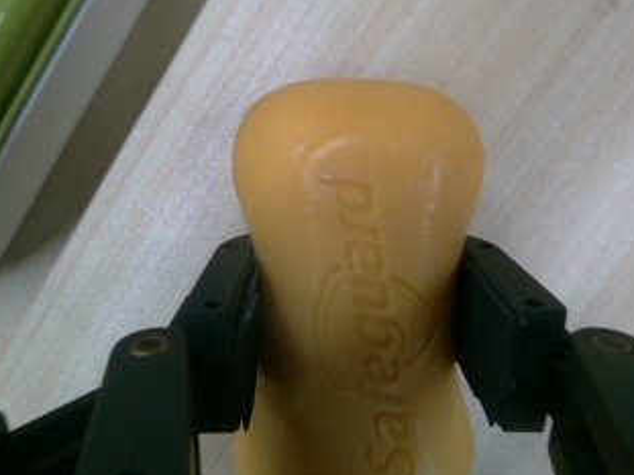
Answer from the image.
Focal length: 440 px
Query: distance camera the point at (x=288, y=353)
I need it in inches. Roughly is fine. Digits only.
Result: 3
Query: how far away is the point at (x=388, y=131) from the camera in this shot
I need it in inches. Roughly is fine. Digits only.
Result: 3
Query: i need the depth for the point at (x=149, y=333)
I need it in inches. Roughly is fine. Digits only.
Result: 3
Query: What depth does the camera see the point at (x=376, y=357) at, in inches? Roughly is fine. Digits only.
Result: 3
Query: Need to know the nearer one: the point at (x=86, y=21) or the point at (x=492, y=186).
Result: point at (x=86, y=21)
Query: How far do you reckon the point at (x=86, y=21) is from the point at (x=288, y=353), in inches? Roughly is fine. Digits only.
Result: 3
